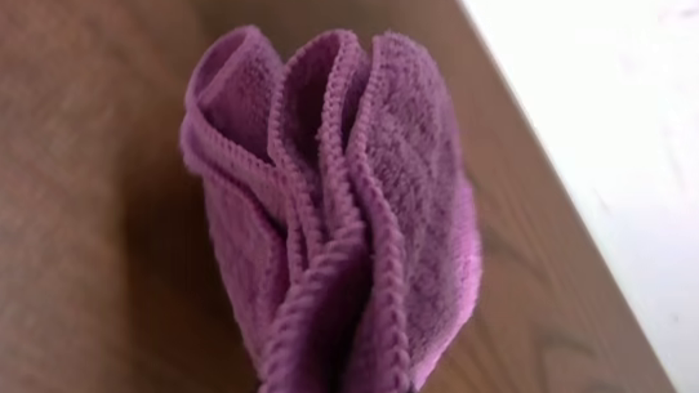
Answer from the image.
Give me the range from the camera to point <50, 75>. Use centimetres. Reply in plain English.
Answer: Around 12.2 cm.
Give me the range from the camera to point <176, 117>. Use centimetres. Reply in plain English.
Answer: Around 14.5 cm.
Give me the range from the camera to point <0, 71>. Use centimetres. Reply in plain English.
Answer: Around 11.5 cm.
Give me the range from the camera to point <695, 3>. Use centimetres. Reply in plain English.
Answer: Around 21.5 cm.
Give me the range from the camera to point <694, 388>. Use centimetres. Reply in plain English.
Answer: Around 50.0 cm.
Give me the range from the camera to point <691, 5>. Use centimetres. Reply in plain English.
Answer: Around 21.7 cm.
In this picture, how far from the camera is point <226, 302>? Use centimetres. Reply in plain English.
Answer: Roughly 15.9 cm.
How far is it from point <0, 71> over to point <226, 302>? Use centimetres. Reply in plain English.
Answer: About 10.3 cm.
